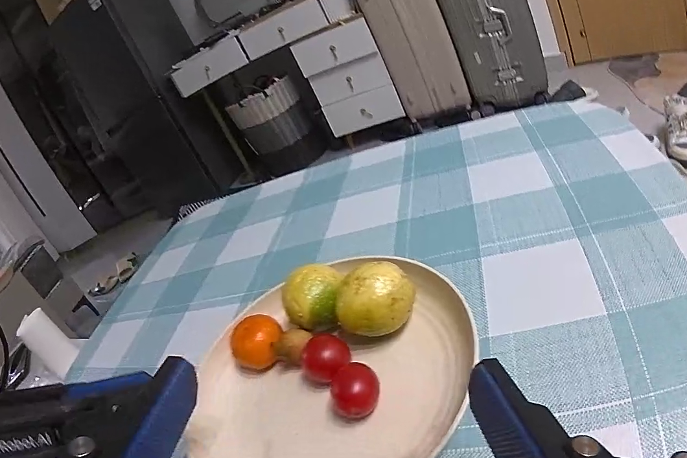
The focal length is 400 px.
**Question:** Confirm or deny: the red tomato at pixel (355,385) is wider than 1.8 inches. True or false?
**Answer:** False.

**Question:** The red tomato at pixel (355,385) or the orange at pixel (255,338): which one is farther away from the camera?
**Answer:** The orange.

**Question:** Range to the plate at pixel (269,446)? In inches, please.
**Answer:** ~9.0 inches.

